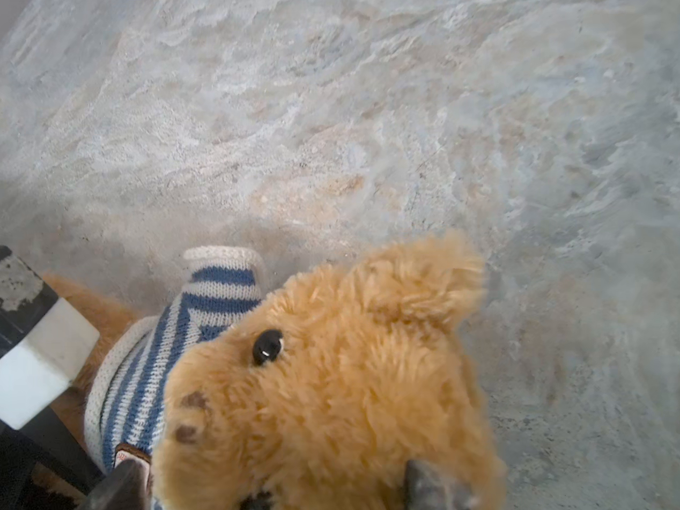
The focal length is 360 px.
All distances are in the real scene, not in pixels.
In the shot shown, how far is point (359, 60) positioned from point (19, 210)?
36.4cm

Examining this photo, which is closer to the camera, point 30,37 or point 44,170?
point 44,170

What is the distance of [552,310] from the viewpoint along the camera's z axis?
23.8 centimetres

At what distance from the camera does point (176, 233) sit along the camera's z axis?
28.7 centimetres

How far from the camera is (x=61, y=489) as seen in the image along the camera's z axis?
0.524 feet

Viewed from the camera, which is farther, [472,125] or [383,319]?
[472,125]

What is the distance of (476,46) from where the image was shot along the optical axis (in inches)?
12.34

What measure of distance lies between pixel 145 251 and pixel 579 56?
0.349 m

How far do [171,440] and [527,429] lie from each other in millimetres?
197

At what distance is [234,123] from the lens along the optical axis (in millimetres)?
321

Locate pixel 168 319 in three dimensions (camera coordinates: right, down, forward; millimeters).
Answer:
(-93, 33, 181)

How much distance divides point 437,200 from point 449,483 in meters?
0.205

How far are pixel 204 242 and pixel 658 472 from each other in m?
0.292

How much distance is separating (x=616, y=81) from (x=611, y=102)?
16 mm

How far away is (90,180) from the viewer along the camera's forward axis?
322 mm

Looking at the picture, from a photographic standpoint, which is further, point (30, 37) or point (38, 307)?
point (30, 37)

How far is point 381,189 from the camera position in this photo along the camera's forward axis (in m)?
0.279

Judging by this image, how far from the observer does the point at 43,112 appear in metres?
0.370

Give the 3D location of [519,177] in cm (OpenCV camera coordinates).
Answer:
(11.2, -4.6, 27.0)

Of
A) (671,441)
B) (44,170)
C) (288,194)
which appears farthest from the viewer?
(44,170)

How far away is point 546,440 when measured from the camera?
214 mm

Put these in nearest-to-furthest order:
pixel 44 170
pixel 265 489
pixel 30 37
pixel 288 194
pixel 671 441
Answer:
pixel 265 489 < pixel 671 441 < pixel 288 194 < pixel 44 170 < pixel 30 37

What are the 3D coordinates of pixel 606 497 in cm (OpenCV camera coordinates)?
(12.7, 11.2, 20.4)
